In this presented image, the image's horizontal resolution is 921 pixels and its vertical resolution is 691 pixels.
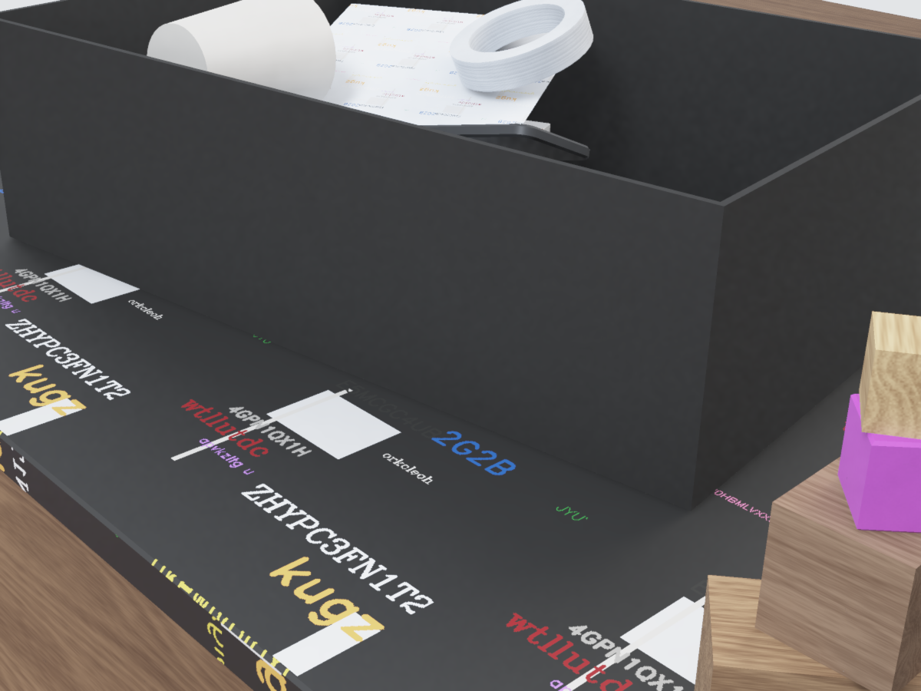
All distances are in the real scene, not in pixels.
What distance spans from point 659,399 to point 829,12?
211.99 inches

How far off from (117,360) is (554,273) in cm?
30.8

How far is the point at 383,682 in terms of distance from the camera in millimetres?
583

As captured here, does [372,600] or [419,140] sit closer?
[372,600]

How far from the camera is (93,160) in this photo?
936 millimetres

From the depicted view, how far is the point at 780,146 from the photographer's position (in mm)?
1040

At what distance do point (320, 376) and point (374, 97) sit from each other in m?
0.275

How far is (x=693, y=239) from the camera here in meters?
0.649

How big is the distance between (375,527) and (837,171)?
315mm

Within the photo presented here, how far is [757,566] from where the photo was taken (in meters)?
0.665

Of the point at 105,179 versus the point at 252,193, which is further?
the point at 105,179

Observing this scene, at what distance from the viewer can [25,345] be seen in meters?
0.871

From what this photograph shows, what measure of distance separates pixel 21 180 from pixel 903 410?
0.740 metres

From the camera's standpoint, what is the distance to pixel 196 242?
0.894 m

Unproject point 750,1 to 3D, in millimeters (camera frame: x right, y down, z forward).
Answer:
(1268, -1502, 5861)

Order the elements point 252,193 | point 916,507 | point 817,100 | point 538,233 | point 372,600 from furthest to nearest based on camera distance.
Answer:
point 817,100 → point 252,193 → point 538,233 → point 372,600 → point 916,507

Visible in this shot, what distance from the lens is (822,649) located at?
0.493m

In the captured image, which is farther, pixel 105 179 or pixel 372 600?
pixel 105 179

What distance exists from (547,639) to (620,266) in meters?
0.192

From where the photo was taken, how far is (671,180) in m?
1.112

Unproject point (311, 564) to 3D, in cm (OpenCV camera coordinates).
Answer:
(-7.3, 10.8, 66.0)

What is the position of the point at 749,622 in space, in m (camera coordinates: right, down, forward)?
(0.111, 0.107, 0.517)

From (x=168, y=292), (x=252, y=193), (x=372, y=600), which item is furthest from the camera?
(x=168, y=292)
